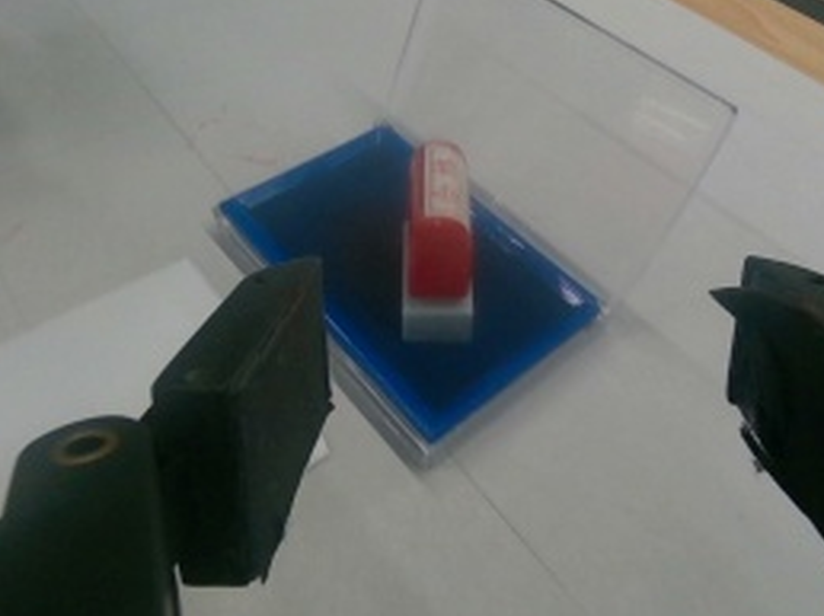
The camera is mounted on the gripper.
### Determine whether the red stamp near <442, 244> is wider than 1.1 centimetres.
yes

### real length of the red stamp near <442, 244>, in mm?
Measured along its longest side, the red stamp near <442, 244> is about 66 millimetres.

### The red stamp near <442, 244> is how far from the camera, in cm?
Measured from the camera, the red stamp near <442, 244> is 21.1 centimetres away.

